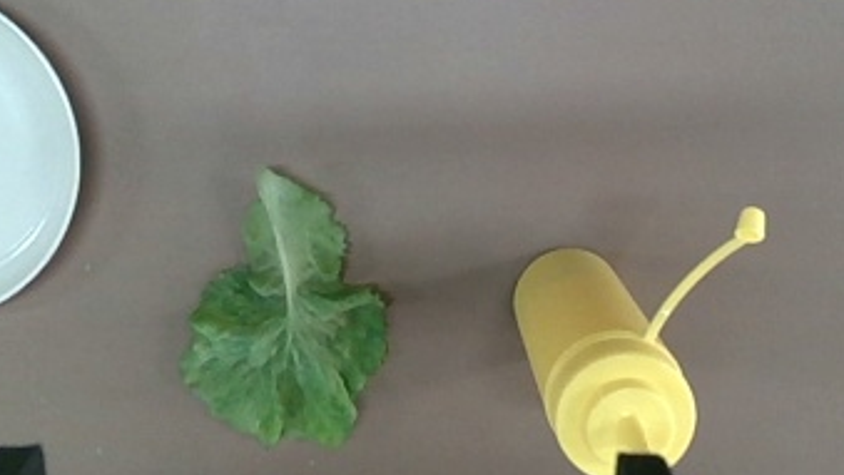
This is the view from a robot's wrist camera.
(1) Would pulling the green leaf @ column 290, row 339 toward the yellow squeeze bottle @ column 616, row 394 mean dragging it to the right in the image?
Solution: yes
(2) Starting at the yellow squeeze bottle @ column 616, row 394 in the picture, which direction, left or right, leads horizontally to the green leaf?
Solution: left
